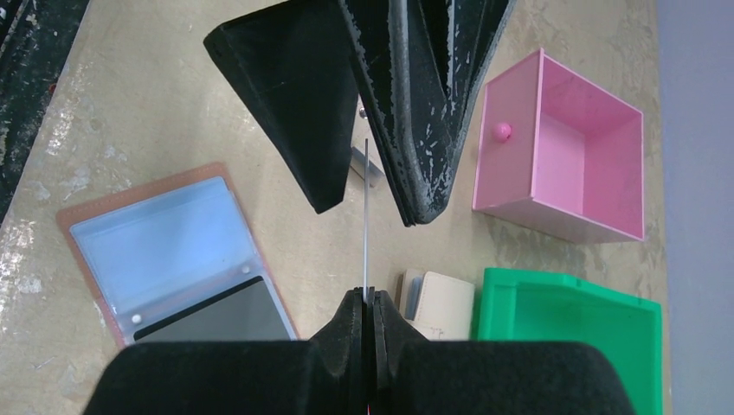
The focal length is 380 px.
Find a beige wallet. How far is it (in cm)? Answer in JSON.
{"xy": [436, 296], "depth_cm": 30.7}
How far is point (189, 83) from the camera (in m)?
0.279
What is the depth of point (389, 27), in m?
0.082
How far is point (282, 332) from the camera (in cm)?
27.7
